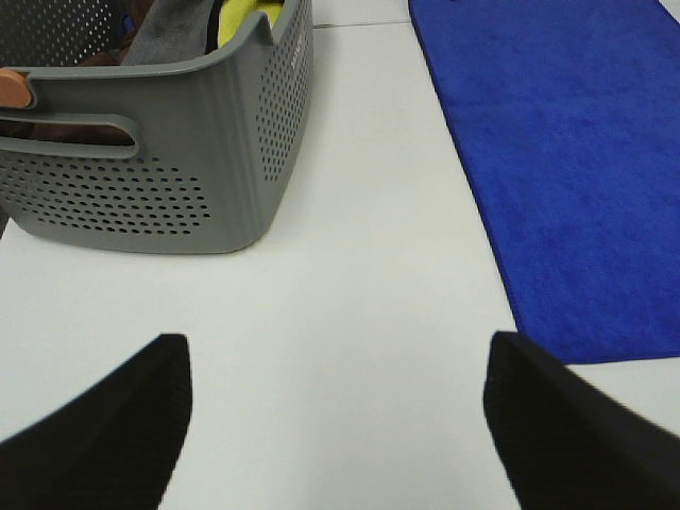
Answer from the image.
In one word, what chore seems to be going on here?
Laundry
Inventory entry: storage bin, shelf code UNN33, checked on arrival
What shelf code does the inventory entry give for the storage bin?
The shelf code is UNN33.
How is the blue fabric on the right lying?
Spread out flat
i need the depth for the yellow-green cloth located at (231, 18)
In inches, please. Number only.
18.2
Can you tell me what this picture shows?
A grey perforated basket holding fabric items sits on a white surface beside a blue cloth, with two dark gripper fingers at the bottom edge.
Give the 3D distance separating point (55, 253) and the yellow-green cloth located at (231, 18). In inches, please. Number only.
10.2
